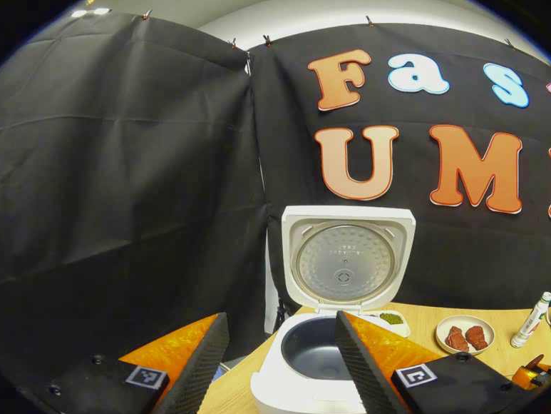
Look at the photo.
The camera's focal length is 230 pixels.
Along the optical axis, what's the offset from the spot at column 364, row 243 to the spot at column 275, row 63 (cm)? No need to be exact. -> It's 53 cm deeper.
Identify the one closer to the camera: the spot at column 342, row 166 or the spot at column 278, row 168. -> The closer one is the spot at column 342, row 166.
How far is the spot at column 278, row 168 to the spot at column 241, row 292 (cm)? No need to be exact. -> They're about 66 cm apart.
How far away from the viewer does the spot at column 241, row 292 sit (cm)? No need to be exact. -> Close to 98 cm.
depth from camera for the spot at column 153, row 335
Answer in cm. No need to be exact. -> The spot at column 153, row 335 sits about 57 cm away.
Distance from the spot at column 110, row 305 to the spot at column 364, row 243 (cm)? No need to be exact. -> My estimate is 66 cm.
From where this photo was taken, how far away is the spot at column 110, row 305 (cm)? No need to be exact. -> 46 cm, roughly.
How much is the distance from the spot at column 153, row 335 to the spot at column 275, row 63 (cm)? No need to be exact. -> 137 cm
